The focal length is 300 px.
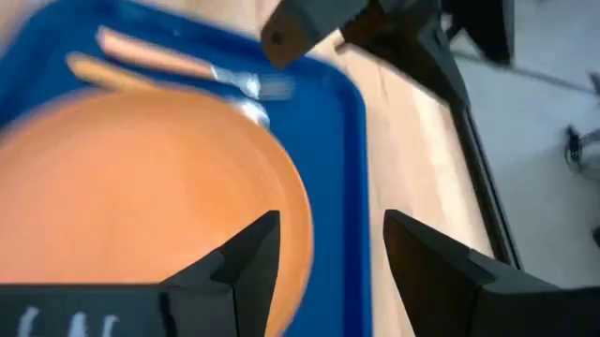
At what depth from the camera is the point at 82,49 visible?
0.299 m

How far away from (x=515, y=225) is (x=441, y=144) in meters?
1.586

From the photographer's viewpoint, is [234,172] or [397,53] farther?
[234,172]

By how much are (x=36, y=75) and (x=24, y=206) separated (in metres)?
0.134

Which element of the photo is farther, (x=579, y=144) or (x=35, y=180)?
(x=579, y=144)

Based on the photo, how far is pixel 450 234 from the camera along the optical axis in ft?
1.193

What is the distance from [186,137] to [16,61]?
0.540 feet

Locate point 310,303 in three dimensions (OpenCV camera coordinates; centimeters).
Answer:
(0.9, 12.0, 27.4)

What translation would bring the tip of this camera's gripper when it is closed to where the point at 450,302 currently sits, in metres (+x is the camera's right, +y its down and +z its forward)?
(0.022, 0.010, -0.043)

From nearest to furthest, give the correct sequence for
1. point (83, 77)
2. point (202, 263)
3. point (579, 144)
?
point (202, 263), point (83, 77), point (579, 144)

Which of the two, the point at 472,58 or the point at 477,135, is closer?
the point at 477,135

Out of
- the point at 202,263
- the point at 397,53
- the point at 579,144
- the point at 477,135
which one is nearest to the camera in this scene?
the point at 202,263

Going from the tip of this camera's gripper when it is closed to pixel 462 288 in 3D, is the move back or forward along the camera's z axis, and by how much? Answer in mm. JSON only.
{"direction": "back", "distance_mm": 47}

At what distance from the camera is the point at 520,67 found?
2378mm

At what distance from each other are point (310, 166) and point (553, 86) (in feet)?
9.807

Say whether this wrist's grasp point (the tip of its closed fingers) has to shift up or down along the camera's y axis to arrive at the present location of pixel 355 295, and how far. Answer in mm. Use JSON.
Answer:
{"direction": "down", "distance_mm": 97}

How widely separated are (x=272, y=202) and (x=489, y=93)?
231.9 cm

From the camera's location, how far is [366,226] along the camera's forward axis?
1.011 ft

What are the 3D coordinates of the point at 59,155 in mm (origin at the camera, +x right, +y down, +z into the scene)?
(-181, -12, 227)

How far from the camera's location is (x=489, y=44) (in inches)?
7.11

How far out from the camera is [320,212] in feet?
1.032

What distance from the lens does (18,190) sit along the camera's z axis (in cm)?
21.2

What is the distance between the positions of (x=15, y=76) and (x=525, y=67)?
9.984ft

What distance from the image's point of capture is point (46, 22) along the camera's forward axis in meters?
0.294

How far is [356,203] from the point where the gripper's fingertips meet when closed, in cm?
21.8

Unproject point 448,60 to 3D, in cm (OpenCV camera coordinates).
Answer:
(7.6, -5.7, 15.6)

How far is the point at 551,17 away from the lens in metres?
2.964
